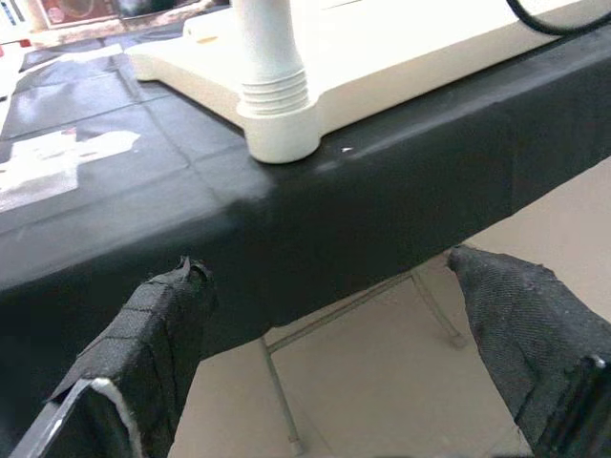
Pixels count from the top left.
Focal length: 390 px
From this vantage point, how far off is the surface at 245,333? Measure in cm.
26.7 cm
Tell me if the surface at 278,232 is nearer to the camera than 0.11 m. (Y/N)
N
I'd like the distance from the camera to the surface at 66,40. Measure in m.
1.040 m
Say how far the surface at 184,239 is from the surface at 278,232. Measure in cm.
5.8 cm
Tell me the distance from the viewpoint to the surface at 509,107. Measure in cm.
30.8 cm
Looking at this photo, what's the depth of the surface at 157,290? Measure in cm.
8.0 cm
